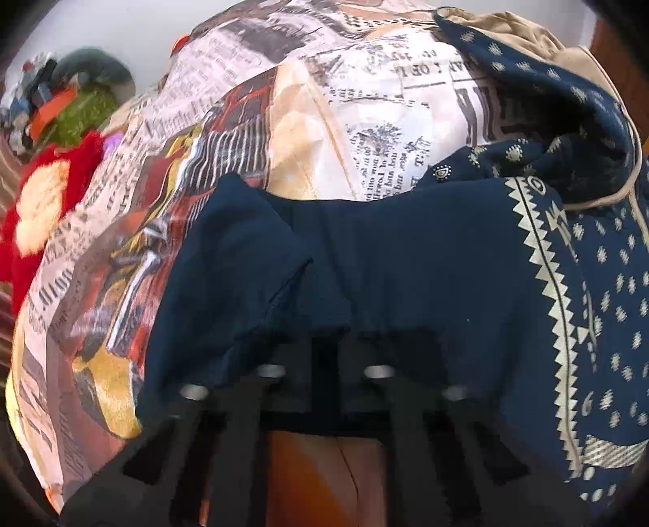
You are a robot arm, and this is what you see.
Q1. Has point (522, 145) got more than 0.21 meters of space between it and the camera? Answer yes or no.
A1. No

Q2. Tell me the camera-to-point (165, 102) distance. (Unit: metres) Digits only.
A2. 0.199

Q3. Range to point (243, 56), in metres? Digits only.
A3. 0.226

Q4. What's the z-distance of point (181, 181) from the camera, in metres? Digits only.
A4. 0.134

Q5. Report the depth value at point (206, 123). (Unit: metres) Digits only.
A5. 0.157

